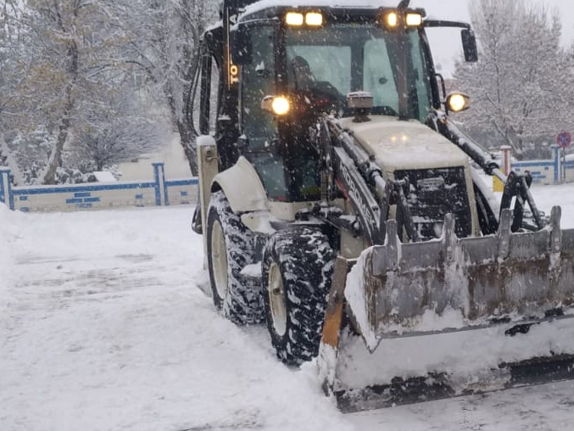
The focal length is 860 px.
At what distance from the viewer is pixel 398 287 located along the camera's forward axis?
4735mm

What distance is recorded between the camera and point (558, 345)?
18.0ft

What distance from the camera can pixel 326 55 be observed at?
6950mm

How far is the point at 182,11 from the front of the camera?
27.8 metres

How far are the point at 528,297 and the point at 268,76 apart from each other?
3.09 metres

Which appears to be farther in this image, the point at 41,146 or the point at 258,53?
the point at 41,146

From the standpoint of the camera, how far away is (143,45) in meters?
29.6

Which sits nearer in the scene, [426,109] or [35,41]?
[426,109]

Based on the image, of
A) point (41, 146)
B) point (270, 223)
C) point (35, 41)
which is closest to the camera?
point (270, 223)

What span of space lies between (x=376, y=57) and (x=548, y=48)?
131 feet

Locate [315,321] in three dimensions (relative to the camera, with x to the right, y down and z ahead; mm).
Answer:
(207, 725, 5915)

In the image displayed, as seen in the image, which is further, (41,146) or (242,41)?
(41,146)

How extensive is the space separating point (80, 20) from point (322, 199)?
1010 inches

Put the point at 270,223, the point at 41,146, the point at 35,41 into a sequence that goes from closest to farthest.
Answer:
the point at 270,223 → the point at 35,41 → the point at 41,146

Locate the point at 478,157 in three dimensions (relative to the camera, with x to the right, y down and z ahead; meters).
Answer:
(1.39, -0.42, 6.13)

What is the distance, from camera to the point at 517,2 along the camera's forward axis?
4544cm

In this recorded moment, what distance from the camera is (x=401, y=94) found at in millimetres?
6924

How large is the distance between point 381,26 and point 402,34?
184 millimetres

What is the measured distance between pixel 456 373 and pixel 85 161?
37395mm

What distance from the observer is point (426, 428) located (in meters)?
4.80

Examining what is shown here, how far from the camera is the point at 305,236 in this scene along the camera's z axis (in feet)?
19.4

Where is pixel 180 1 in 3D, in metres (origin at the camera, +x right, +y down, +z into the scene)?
(-3.19, -6.61, 27.71)

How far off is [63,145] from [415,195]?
2904 cm
